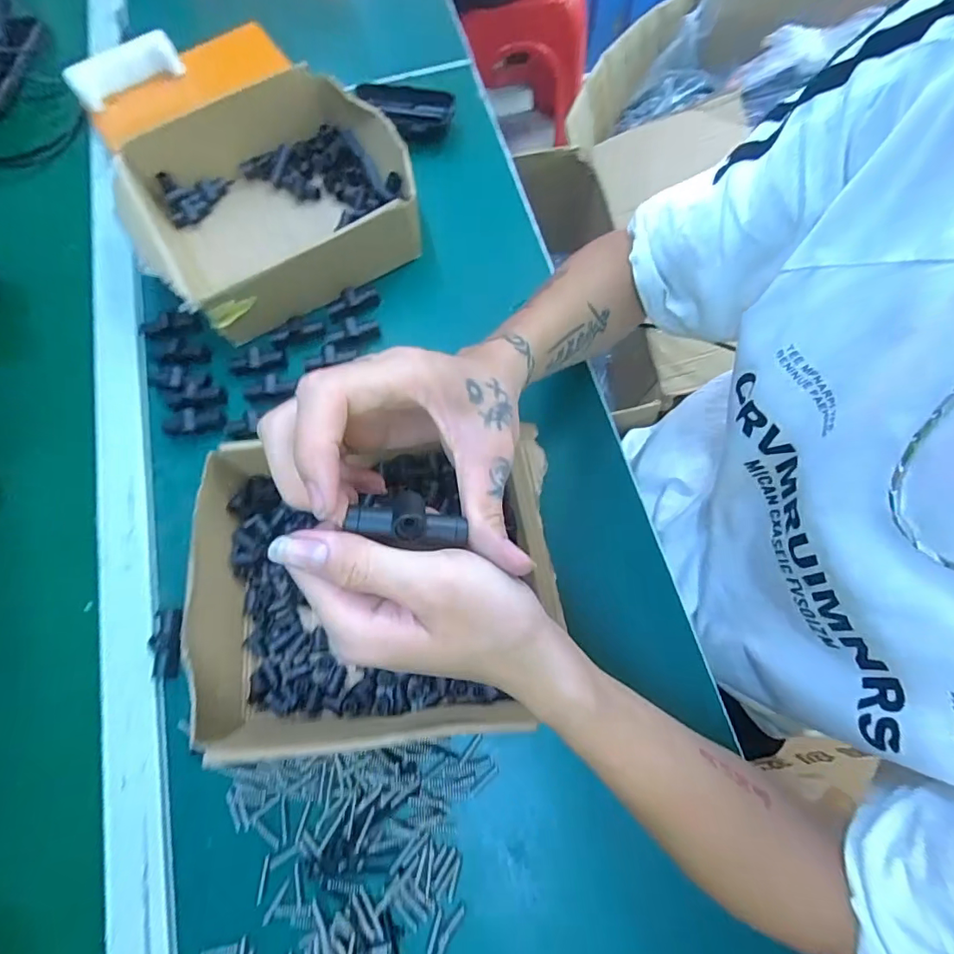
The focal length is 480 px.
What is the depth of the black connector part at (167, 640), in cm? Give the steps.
Endpoints: (166, 608), (163, 681)
Actual size ≈ 5.6 cm
Apparent size = √((166 - 163)² + (681 - 608)²) = 73 px
Distance = focal length × actual size / apparent size = 480 × 5.6 / 73 = 36.8 cm
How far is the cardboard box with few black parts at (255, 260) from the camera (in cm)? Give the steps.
Endpoints: (142, 264), (402, 139)
Actual size ≈ 28.0 cm
Apparent size = √((402 - 142)² + (264 - 139)²) = 288 px
Distance = focal length × actual size / apparent size = 480 × 28.0 / 288 = 46.7 cm
